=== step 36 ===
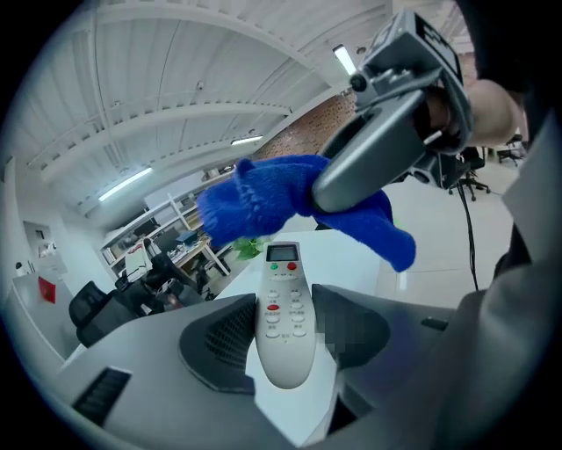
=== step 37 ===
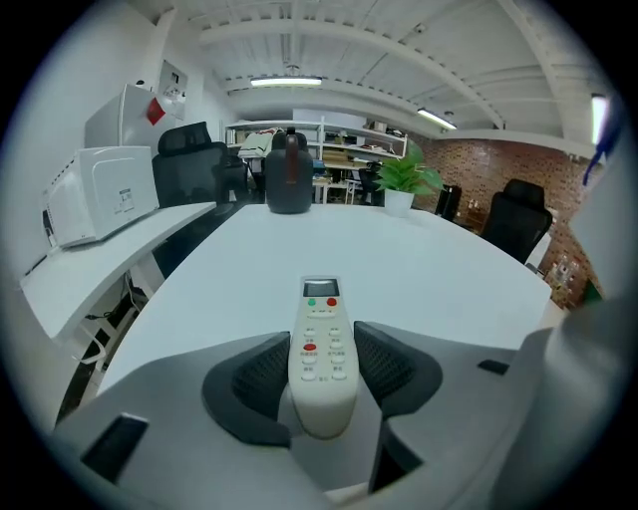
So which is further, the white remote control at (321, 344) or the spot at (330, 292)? The spot at (330, 292) is further.
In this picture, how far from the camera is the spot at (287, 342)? Maybe 9 centimetres.
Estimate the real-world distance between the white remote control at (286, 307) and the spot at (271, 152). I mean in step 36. It comes to 546 centimetres.
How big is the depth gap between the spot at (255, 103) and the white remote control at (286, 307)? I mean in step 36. 241 centimetres, approximately.
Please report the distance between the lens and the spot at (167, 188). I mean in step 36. Somewhere near 346 centimetres.
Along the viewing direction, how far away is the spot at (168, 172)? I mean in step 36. The spot at (168, 172) sits about 272 centimetres away.
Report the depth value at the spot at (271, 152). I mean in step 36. 476 centimetres.
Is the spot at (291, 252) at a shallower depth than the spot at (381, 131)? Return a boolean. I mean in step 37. True
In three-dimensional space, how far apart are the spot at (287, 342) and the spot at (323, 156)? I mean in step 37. They're about 335 centimetres apart.
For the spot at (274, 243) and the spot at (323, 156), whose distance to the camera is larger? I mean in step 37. The spot at (323, 156), I'd say.
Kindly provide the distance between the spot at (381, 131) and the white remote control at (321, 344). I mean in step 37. 384 centimetres
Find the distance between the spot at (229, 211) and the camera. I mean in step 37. Roughly 56 centimetres from the viewpoint.
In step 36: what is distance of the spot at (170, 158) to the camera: Its depth is about 250 centimetres.
